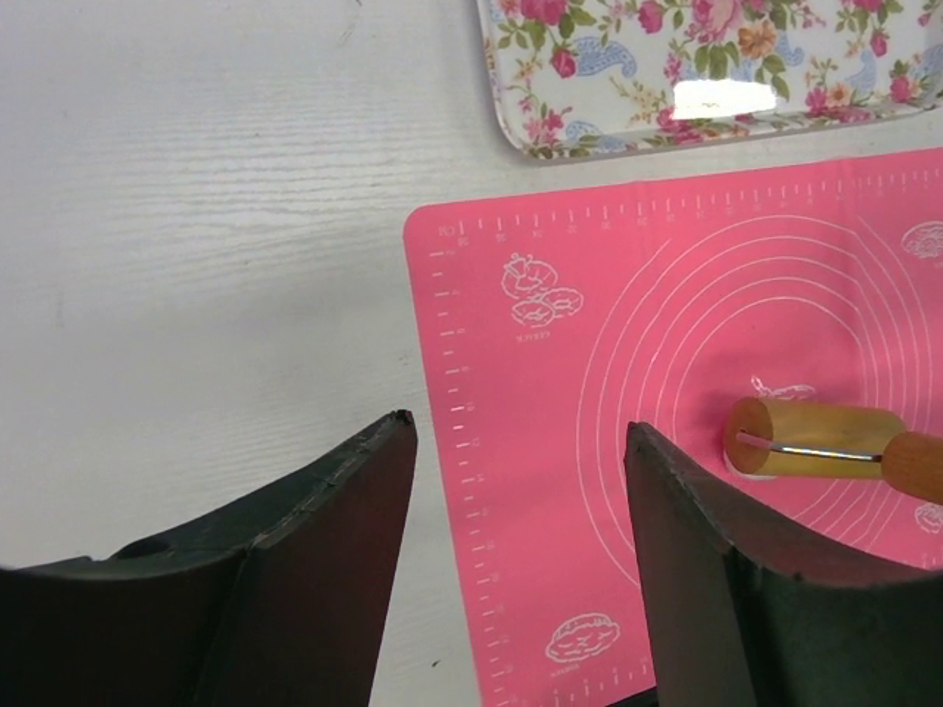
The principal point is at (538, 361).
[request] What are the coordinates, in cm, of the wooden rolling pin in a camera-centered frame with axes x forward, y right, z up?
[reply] (26.5, 16.4, -4.5)
